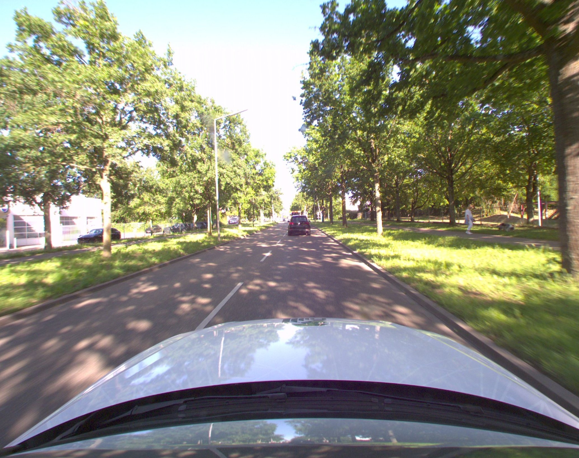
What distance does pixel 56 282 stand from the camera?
22.5ft

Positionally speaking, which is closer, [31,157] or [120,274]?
[120,274]

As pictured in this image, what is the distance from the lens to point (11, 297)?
18.8 feet

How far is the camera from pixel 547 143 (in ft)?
54.7

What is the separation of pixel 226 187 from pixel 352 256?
50.3 feet

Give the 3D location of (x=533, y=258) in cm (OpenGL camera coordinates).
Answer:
(632, -76, -681)

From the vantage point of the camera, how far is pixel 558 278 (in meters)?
4.53

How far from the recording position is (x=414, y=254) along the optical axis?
348 inches

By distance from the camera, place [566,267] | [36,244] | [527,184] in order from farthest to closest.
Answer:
[36,244]
[527,184]
[566,267]

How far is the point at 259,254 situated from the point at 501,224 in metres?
14.1

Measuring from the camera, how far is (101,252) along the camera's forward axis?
42.4ft

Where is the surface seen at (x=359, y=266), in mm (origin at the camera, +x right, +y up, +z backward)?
(2104, -1094, -8038)

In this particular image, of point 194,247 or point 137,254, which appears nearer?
point 137,254

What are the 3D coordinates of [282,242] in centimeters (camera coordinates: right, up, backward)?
(-39, -77, -1597)

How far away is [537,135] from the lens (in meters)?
15.3

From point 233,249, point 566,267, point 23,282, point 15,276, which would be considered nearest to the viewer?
point 566,267

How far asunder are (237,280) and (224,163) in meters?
15.8

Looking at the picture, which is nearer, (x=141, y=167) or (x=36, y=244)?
(x=141, y=167)

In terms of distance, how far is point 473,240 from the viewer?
1110 centimetres

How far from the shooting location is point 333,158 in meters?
15.2

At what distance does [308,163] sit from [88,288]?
24.0 metres

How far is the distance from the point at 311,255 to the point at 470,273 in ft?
18.8

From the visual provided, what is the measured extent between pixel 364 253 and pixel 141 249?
33.9 ft
